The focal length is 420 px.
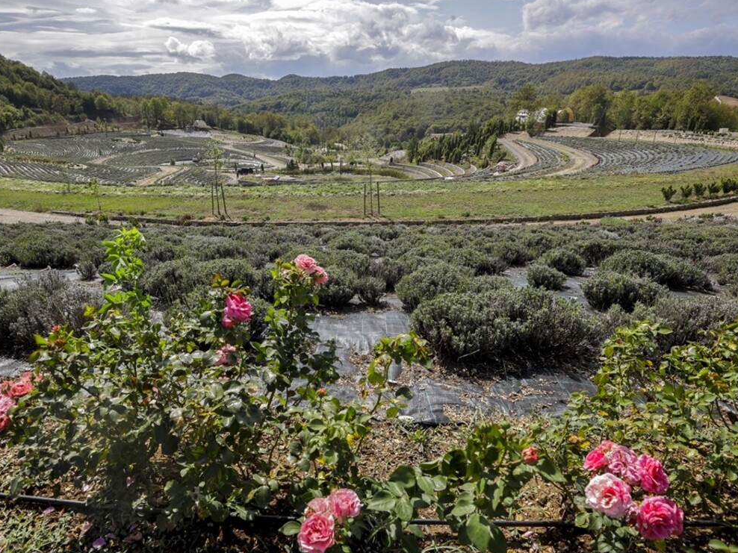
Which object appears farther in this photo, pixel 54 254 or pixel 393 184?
pixel 393 184

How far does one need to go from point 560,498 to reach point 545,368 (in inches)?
82.5

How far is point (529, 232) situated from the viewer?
659 inches

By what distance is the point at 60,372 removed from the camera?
2.18m

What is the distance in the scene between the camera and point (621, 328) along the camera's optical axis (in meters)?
3.02

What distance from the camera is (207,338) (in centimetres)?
216

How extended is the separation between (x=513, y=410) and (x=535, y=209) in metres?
35.7

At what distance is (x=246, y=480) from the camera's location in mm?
2399

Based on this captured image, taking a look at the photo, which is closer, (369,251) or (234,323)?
(234,323)

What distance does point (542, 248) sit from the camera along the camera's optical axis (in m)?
12.7

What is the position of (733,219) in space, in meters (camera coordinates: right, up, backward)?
(21.20, 3.27, -26.28)

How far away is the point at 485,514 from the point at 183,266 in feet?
20.7

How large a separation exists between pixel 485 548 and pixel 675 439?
4.89 feet

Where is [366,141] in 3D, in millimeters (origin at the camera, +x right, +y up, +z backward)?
(-704, 21928, -68880)

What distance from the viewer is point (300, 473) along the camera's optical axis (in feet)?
9.83

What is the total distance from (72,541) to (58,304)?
3256mm

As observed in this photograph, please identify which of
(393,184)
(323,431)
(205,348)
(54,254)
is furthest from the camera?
(393,184)

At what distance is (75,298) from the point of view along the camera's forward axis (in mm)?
5020

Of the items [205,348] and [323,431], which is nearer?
[323,431]

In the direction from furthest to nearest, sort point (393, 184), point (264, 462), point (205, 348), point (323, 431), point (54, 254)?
point (393, 184)
point (54, 254)
point (205, 348)
point (264, 462)
point (323, 431)

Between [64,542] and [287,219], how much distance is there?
109 ft

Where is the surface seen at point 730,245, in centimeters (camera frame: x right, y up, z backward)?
(980, 81, -1219)

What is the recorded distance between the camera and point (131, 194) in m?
50.9
